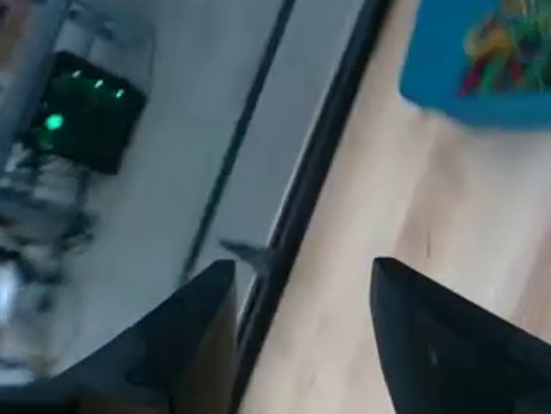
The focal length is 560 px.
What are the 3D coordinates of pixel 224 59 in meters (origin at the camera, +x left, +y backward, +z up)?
(0.221, -2.341, 0.628)

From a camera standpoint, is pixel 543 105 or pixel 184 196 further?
pixel 184 196

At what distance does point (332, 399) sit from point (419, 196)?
0.541ft

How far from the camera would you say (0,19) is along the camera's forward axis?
8.920 ft

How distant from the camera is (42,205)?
3002 mm

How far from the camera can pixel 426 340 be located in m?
0.083

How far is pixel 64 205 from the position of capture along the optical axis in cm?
308.4

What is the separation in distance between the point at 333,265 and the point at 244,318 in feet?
0.328

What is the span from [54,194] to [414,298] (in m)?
3.210

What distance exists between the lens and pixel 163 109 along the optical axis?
2.636 m

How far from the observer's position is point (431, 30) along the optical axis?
366 mm

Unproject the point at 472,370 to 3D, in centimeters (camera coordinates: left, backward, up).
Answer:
(-2.4, -7.0, -2.0)

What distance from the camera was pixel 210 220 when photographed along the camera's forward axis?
2.116m

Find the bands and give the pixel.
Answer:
(536, 12)

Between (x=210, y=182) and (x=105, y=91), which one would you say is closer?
(x=210, y=182)

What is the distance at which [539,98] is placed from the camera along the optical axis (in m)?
0.316

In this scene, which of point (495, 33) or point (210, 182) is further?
point (210, 182)

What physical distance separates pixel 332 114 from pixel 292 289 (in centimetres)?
15.6
